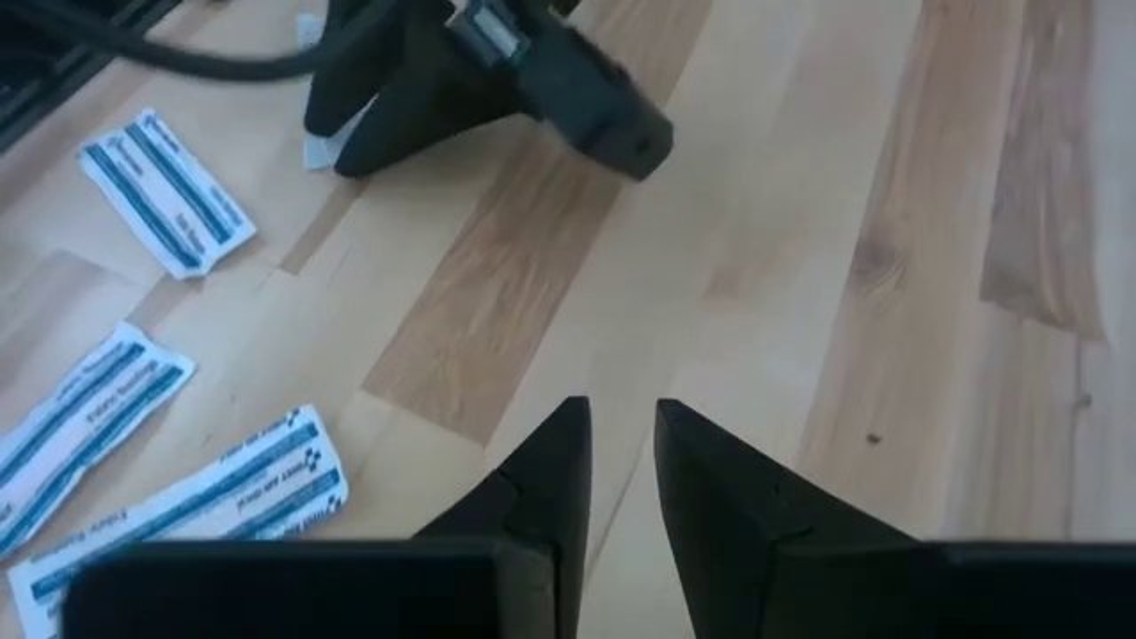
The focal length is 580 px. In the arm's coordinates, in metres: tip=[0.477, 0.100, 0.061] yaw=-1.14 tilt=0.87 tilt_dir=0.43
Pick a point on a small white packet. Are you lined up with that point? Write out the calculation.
Small white packet: pixel (132, 373)
Spot straight below the gripper: (602, 497)
Gap right in the picture ~ -0.151 m
Gap up in the picture ~ 0.038 m
Picture right, in the arm's axes = (cos(yaw), sin(yaw)) = (cos(-1.14), sin(-1.14)) = (0.418, -0.909)
Picture up, in the arm's axes = (-sin(yaw), cos(yaw)) = (0.909, 0.418)
Move = gap right * picture right + gap up * picture up = -0.151 * (0.418, -0.909) + 0.038 * (0.909, 0.418) = (-0.029, 0.153) m
New position = tip + move = (0.477, 0.100) + (-0.029, 0.153) = (0.448, 0.253) m
Length of the move = sqrt((-0.029)**2 + 0.153**2) = 0.156 m
Lined up (within 0.02 m)? 0.156 >= 0.02, so no
